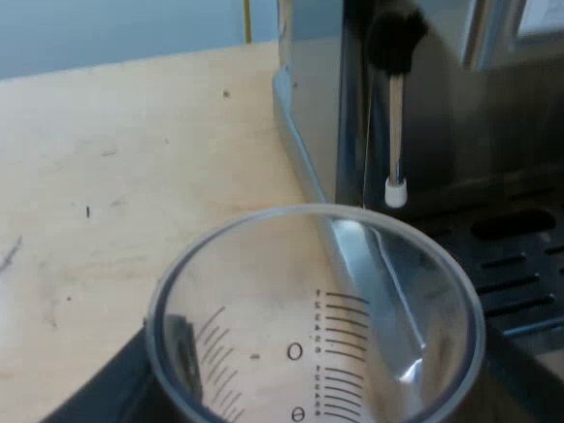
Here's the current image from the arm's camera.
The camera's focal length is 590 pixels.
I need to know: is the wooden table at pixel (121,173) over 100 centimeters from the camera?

Nope.

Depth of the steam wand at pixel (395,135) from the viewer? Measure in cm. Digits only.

32.1

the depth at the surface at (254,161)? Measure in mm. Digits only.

501

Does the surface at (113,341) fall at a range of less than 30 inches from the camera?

Yep.

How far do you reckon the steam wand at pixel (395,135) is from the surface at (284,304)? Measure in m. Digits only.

0.213

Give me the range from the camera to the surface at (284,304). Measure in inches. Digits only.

5.0

